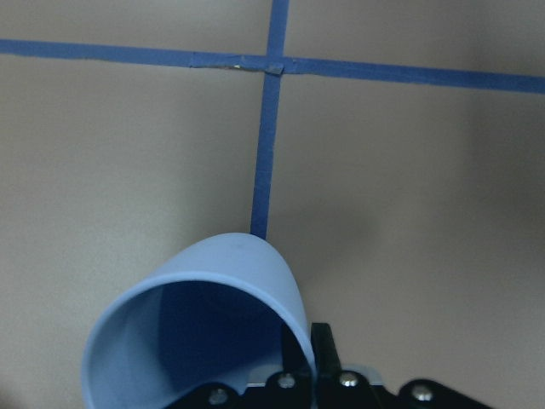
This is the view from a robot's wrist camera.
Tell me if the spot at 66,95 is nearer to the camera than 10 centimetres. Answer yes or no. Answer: no
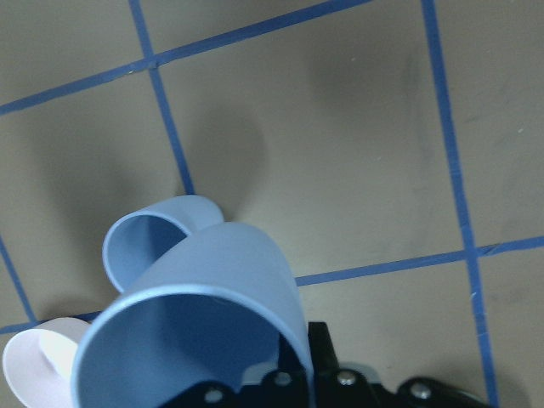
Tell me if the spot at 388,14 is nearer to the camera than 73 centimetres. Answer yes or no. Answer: yes
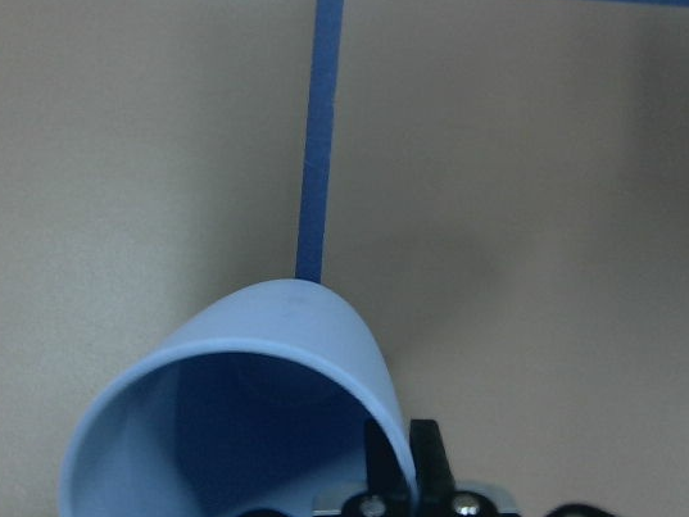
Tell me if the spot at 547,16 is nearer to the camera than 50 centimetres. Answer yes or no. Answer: yes
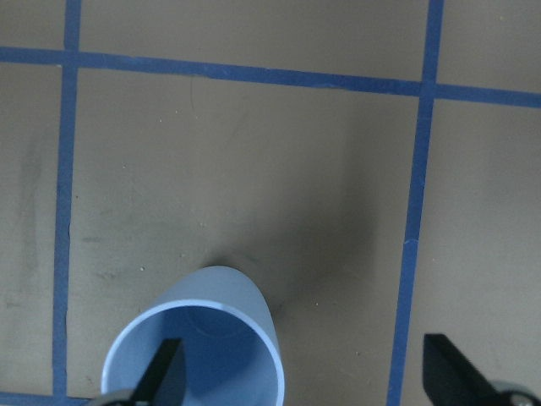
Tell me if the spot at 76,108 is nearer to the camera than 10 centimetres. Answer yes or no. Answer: no
